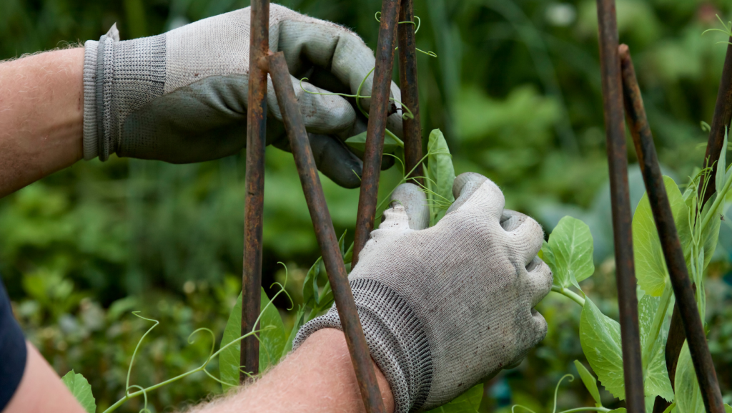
> Estimate how far the ribbed cuff of glove at (119, 86) lies from the glove thumb at (407, 208) in the physical scene.
0.228 m
> Distance of the pea leaf at (651, 242) from the lens?
0.535 m
> Quick one: depth of the ribbed cuff of glove at (119, 86)?
0.672 m
> depth check: the surface at (28, 67) beyond the surface at (475, 243)?
Yes
> In this picture, how far from the camera is the glove thumb at (407, 208)?
0.610 m
> What's the depth to the surface at (28, 169)?
0.692 m
> Estimate, in the real 3D scene, the distance from the pea leaf at (651, 242) to the surface at (475, 243).
0.099 m
